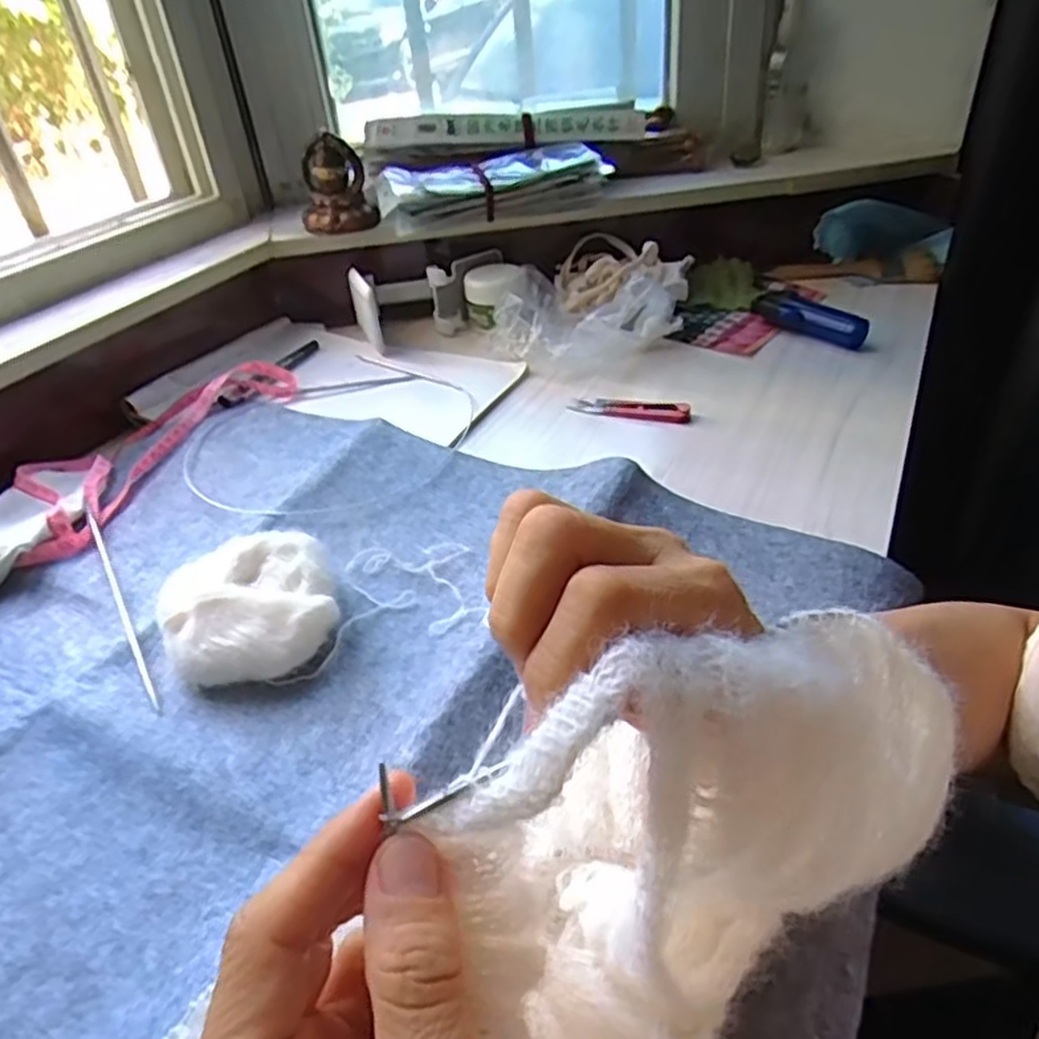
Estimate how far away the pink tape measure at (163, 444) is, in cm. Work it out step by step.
Edges: (26, 495), (292, 373)
Actual size across the view ≈ 23.8 cm
Apparent size = √((292 - 26)² + (495 - 373)²) = 293 px
Focal length ≈ 760 px
Distance = focal length · actual size / apparent size = 760 · 23.8 / 293 = 61.7 cm
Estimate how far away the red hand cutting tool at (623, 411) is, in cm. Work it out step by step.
Edges: (569, 407), (691, 414)
Actual size across the view ≈ 10.3 cm
Apparent size = √((691 - 569)² + (414 - 407)²) = 122 px
Distance = focal length · actual size / apparent size = 760 · 10.3 / 122 = 64.2 cm
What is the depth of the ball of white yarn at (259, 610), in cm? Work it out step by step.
Edges: (155, 611), (341, 611)
Actual size across the view ≈ 10.7 cm
Apparent size = 341 - 155 = 186 px
Distance = focal length · actual size / apparent size = 760 · 10.7 / 186 = 43.7 cm
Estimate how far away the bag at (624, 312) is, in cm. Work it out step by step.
Edges: (515, 357), (690, 256)
Actual size across the view ≈ 20.1 cm
Apparent size = √((690 - 515)² + (357 - 256)²) = 202 px
Distance = focal length · actual size / apparent size = 760 · 20.1 / 202 = 75.6 cm
